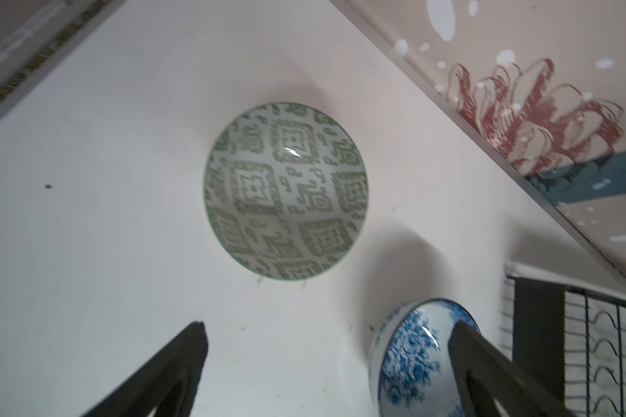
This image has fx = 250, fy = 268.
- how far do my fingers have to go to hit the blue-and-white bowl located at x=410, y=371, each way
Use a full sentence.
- The displacement from the fingertips to the blue-and-white bowl located at x=410, y=371 in the end-effector frame is 85 millimeters right, 175 millimeters down and 83 millimeters forward.
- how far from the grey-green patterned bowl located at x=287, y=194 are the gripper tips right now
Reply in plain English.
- Straight-line range from the fingertips to the grey-green patterned bowl located at x=287, y=194: 145 millimeters.
